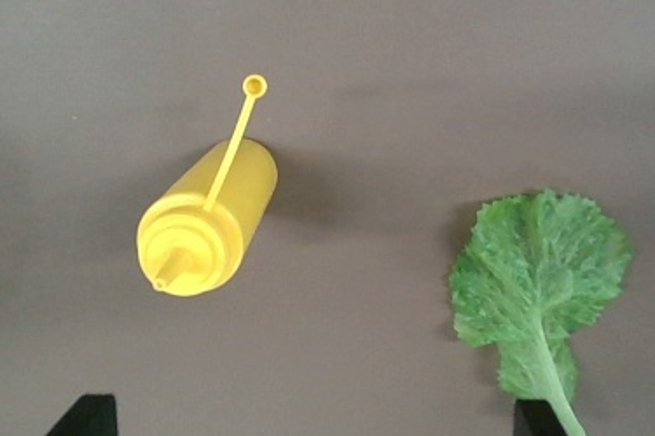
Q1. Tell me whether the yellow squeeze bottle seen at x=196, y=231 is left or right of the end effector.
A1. Looks like left.

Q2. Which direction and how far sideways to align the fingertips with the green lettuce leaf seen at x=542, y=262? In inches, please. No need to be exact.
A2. About 5 inches right, I think.

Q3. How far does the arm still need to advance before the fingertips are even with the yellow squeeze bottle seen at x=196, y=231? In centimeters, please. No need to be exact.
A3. 13 centimeters in the pointing direction.

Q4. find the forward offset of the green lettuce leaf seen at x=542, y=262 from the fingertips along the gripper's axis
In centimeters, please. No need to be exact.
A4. Around 27 centimeters forward.

